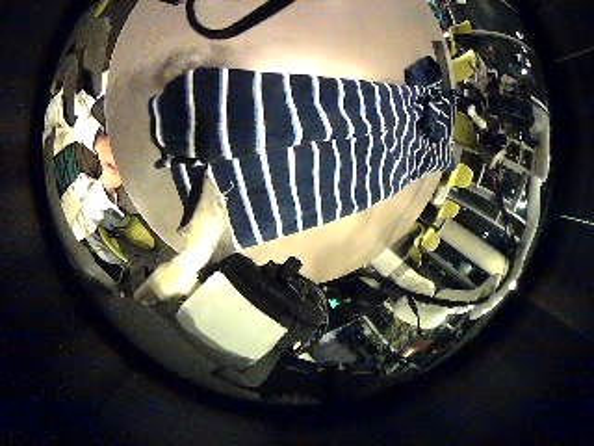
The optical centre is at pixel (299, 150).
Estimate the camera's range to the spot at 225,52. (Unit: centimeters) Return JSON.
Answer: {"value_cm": 10.5}
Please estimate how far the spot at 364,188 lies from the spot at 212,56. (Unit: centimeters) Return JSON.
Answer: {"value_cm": 24.9}
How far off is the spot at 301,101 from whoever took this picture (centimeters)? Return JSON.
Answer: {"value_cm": 12.5}
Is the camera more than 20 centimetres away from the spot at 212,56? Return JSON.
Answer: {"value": false}
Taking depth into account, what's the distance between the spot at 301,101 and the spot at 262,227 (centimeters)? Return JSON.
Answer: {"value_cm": 14.6}
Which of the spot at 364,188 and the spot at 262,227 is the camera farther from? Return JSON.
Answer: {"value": "spot at 364,188"}
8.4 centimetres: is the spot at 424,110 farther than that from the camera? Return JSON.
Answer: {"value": true}
